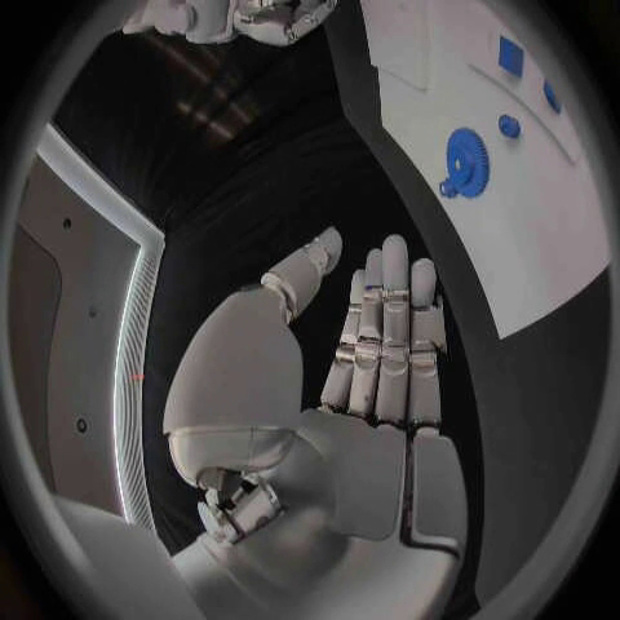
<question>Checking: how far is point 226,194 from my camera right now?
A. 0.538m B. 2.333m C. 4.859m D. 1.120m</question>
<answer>D</answer>
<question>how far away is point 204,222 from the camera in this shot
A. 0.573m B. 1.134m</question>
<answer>B</answer>
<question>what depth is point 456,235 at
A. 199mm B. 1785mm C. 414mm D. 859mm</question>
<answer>A</answer>
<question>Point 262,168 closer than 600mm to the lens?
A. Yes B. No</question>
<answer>B</answer>
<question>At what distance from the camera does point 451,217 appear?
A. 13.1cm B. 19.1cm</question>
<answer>B</answer>
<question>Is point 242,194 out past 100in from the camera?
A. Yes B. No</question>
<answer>B</answer>
